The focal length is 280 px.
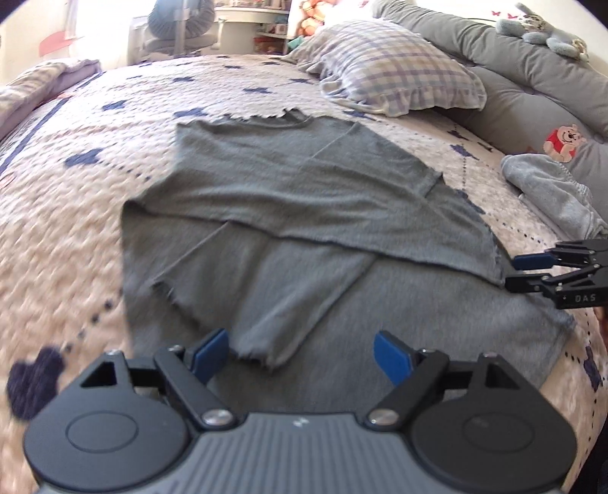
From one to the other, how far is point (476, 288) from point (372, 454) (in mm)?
218

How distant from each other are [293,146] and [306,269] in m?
0.192

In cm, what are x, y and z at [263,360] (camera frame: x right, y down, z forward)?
(-2.0, 5.0, 14.8)

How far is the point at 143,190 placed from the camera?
0.691 feet

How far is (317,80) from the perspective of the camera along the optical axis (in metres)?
0.703

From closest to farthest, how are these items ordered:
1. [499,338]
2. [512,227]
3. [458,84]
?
[499,338] < [512,227] < [458,84]

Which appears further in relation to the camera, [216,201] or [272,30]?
[272,30]

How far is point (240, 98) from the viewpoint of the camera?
48.0cm

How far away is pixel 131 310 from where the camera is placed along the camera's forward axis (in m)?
0.154

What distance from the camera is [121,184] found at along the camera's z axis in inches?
9.15

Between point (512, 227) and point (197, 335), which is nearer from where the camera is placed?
point (197, 335)

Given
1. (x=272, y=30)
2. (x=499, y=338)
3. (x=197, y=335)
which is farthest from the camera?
(x=272, y=30)

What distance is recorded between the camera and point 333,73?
2.127ft

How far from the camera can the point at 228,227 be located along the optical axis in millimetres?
214

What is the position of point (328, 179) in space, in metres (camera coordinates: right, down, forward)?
(0.028, -0.089, 0.280)

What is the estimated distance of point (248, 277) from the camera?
187 mm

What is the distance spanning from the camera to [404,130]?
0.486m

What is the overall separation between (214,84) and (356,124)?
1.289ft

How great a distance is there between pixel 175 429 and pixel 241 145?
1.011ft

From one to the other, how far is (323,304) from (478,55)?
0.957 m

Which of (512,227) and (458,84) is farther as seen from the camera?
(458,84)

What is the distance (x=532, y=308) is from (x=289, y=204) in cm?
25.7

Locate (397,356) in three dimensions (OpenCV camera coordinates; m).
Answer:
(0.041, 0.037, 0.111)
